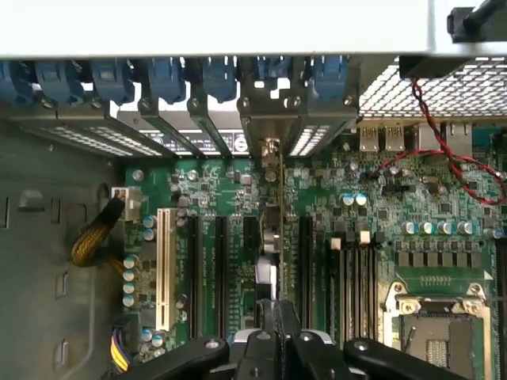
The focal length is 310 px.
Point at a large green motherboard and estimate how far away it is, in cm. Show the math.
Position in the image: (402, 233)
Endpoints: (125, 249), (496, 269)
Size in the image = sqrt((496 - 125)**2 + (269 - 249)**2) = 372 px
True size ~ 27.5 cm
Depth = focal length * true size / size in the image = 310 * 27.5 / 372 = 22.9 cm
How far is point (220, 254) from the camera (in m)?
0.230
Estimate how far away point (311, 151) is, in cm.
20.9
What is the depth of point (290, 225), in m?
0.232
